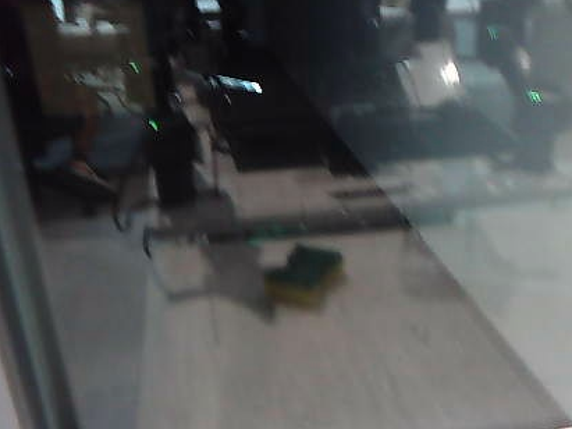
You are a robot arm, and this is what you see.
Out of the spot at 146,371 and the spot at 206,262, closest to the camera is the spot at 146,371.
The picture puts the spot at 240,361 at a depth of 0.666 m.
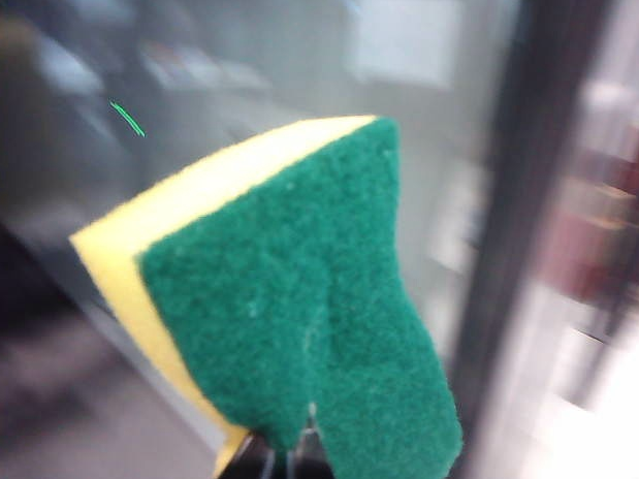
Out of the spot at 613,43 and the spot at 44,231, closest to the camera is the spot at 613,43.
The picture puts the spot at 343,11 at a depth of 0.530 m.
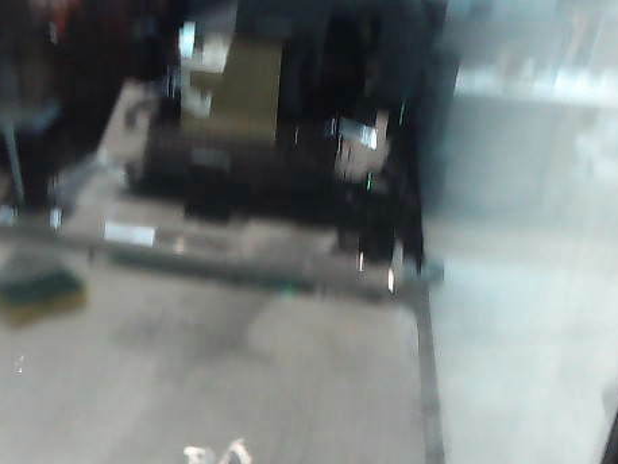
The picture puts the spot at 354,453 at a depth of 0.627 m.
